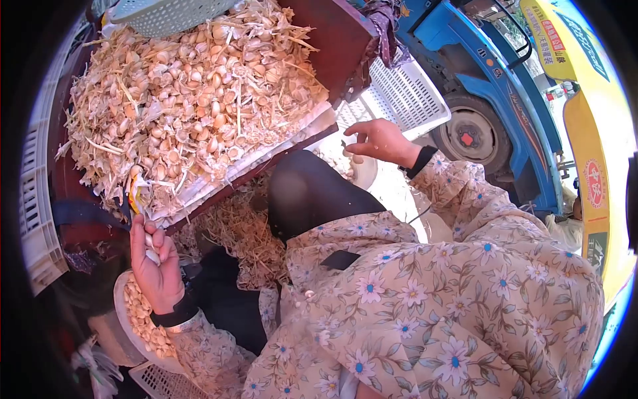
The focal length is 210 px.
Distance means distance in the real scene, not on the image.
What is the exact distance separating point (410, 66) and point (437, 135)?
0.420 metres

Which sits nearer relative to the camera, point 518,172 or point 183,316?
point 183,316

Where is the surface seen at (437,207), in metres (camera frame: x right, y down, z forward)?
(0.174, 0.007, 0.302)

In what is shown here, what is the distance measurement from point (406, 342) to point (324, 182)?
0.907 ft

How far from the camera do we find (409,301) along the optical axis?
0.157 metres

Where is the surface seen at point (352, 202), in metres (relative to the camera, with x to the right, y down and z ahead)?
(0.037, -0.002, 0.351)

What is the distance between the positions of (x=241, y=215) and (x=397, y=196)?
654 millimetres

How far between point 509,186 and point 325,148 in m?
1.474

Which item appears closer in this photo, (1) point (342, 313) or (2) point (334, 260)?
(1) point (342, 313)

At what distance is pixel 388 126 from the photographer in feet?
1.086

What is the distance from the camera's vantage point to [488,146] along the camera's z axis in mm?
757

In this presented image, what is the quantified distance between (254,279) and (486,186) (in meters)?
0.654

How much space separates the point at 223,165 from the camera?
0.311 m

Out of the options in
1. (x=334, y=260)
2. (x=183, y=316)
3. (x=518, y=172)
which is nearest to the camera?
(x=183, y=316)

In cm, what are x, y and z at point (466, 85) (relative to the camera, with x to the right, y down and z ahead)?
(56.5, -49.1, 60.8)

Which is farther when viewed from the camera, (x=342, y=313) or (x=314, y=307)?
(x=314, y=307)

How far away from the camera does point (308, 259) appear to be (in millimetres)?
366

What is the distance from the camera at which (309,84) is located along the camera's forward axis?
355 mm

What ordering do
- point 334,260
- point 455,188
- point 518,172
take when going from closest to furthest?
1. point 455,188
2. point 334,260
3. point 518,172

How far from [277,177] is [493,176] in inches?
59.45

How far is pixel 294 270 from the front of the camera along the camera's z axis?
1.237 feet

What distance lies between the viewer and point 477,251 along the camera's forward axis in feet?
0.396

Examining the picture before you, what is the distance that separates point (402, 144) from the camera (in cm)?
31.9
